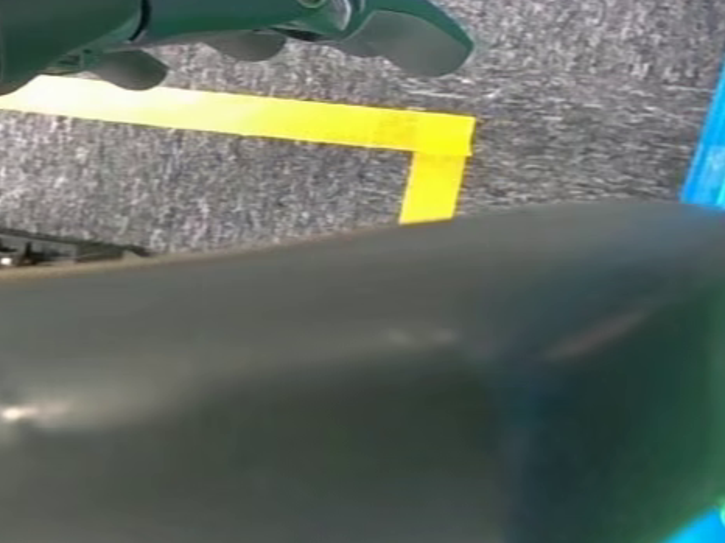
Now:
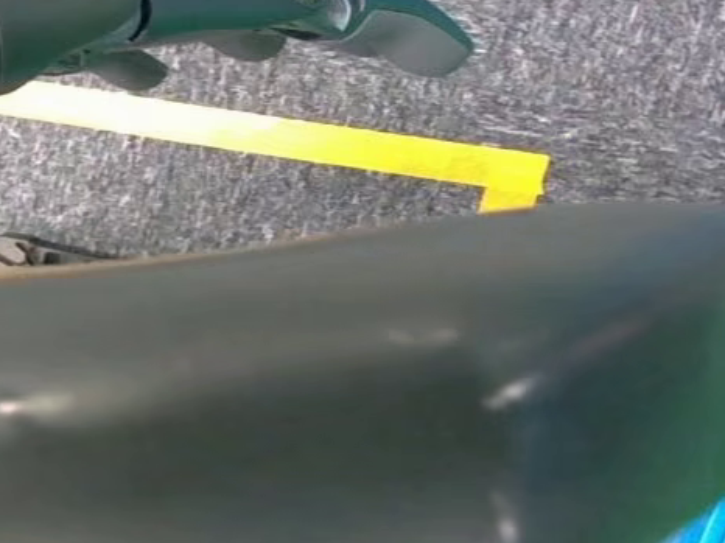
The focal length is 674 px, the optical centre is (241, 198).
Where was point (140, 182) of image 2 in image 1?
[73, 163]
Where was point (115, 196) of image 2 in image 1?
[50, 178]
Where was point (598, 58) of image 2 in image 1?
[515, 16]
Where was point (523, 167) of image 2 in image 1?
[450, 129]
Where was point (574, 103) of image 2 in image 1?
[496, 63]
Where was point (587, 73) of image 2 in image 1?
[506, 32]
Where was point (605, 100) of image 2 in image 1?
[526, 58]
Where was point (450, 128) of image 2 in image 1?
[374, 94]
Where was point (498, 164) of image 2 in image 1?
[425, 127]
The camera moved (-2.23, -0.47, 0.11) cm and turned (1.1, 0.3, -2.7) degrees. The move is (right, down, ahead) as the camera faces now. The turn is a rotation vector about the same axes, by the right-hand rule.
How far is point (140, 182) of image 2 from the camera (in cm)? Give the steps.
Same point in image 1: (73, 163)
Lens distortion: small
Without the rotation = (73, 163) rotated by (-1.1, -0.3, 2.7) degrees = (71, 168)
Shift in x = 71 - 140 = -69 px
Pixels from centre = 71 - 241 = -170 px
Depth = (focal length * move right - pixels from centre * move ahead) / shift = (674 * (-2.23) - (-170) * 0.11) / (-69) = (-1503.02 - (-18.7)) / (-69) = -1484.32 / (-69) = 21.5 cm
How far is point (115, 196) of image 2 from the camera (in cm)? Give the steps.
Same point in image 1: (50, 178)
Lens distortion: small
Without the rotation = (50, 178) rotated by (-1.1, -0.3, 2.7) degrees = (47, 182)
Shift in x = 47 - 115 = -68 px
Pixels from centre = 47 - 241 = -194 px
Depth = (focal length * move right - pixels from centre * move ahead) / shift = (674 * (-2.23) - (-194) * 0.11) / (-68) = (-1503.02 - (-21.34)) / (-68) = -1481.68 / (-68) = 21.8 cm
